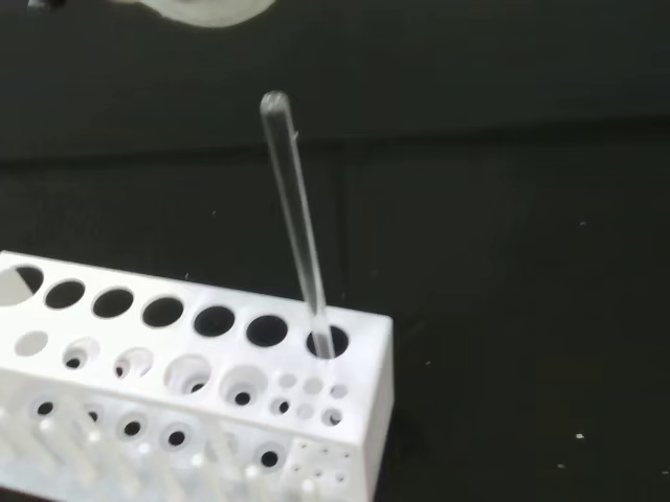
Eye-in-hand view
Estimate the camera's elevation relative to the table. 349 mm
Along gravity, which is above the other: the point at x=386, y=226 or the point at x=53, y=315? The point at x=53, y=315
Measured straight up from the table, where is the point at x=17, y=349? 86 mm
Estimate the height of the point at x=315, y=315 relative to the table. 129 mm
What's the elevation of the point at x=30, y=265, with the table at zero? 86 mm
